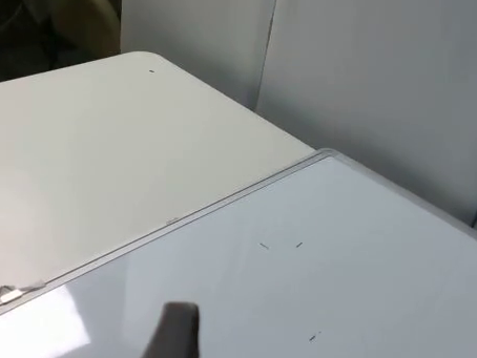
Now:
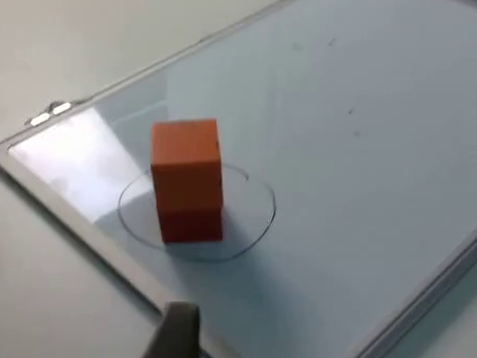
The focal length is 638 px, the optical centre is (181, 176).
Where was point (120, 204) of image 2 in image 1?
out of view
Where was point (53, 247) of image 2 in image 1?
out of view
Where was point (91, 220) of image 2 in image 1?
out of view
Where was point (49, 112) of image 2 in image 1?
out of view
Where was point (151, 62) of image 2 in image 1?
[114, 243]
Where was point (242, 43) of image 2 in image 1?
[209, 232]
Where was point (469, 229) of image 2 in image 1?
out of view
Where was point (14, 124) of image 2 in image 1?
out of view
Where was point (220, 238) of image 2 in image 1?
out of view
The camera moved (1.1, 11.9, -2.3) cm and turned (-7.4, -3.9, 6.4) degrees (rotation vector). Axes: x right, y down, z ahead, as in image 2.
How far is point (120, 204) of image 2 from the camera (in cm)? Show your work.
In image 1: out of view, so can't triangulate
Depth ≈ 55.9 cm
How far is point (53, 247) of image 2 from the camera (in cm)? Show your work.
In image 1: out of view, so can't triangulate
Depth ≈ 53.1 cm
